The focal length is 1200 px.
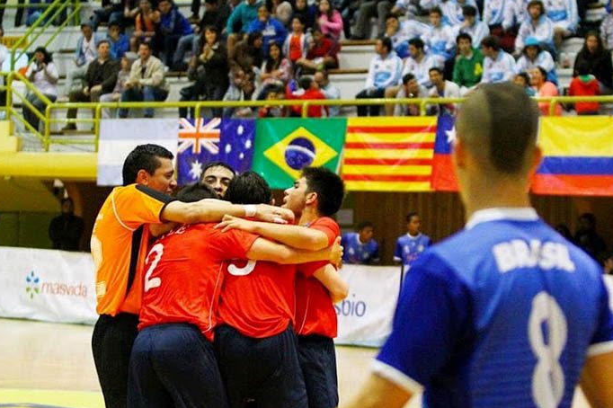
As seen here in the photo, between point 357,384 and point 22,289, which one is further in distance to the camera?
point 22,289

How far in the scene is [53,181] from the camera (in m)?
23.9

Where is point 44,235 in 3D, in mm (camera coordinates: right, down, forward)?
(-5520, 654, 25390)

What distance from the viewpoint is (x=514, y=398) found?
263 cm

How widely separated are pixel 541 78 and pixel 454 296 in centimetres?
1537

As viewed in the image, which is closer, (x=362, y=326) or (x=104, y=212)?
(x=104, y=212)

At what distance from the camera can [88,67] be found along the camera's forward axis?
74.6 feet

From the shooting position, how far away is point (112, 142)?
65.4 feet

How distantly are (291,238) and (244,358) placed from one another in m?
0.61

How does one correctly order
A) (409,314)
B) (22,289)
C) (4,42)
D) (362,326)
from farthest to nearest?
(4,42) > (22,289) > (362,326) > (409,314)

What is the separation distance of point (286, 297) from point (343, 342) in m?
11.5

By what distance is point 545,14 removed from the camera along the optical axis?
18.9 m

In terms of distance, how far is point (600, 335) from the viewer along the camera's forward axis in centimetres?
282

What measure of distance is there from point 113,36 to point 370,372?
21.4m

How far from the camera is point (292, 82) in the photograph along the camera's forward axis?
20139mm

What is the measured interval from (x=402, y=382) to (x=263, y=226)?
3185 millimetres

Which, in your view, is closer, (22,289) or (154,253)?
(154,253)

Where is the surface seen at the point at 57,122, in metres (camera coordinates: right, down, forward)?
(-4.60, -1.51, 22.33)

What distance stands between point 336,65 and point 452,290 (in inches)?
727

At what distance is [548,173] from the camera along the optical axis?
54.3 feet

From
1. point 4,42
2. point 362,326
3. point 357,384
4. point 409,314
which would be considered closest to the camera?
point 409,314

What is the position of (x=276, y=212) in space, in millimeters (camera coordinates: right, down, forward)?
(-147, 42, 5854)

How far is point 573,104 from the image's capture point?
709 inches
